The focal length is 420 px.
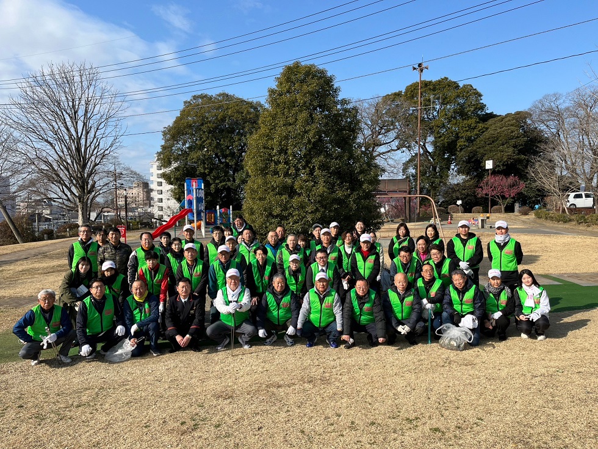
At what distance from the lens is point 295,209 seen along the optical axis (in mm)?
9656

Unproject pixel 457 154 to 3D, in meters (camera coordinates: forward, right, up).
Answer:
(39.44, 14.98, 6.64)

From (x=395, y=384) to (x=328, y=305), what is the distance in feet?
4.75

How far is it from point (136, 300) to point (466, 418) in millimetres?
4099

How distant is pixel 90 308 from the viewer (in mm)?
5285

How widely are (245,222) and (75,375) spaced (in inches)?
169

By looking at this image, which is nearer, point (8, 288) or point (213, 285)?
point (213, 285)

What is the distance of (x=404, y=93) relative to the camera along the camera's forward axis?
42.6 m

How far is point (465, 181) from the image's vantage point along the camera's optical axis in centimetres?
3950

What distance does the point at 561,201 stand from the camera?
29672 mm

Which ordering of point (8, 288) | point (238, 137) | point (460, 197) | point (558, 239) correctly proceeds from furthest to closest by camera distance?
point (460, 197)
point (238, 137)
point (558, 239)
point (8, 288)

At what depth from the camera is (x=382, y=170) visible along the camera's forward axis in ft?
37.6

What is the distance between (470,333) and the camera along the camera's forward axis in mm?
5367

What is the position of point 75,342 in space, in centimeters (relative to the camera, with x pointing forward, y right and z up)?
(557, -299, -158)

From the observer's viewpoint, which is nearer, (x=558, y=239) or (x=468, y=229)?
(x=468, y=229)

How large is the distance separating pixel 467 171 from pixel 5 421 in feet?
133

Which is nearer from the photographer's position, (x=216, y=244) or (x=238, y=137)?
(x=216, y=244)

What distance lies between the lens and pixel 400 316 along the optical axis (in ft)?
18.2

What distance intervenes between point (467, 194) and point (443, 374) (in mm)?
37579

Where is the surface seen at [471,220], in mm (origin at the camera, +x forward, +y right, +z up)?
(27578, 11406, 283)

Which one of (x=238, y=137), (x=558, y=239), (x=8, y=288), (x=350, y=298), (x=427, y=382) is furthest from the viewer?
(x=238, y=137)

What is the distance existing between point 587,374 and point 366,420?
8.67ft

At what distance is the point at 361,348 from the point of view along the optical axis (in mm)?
5449
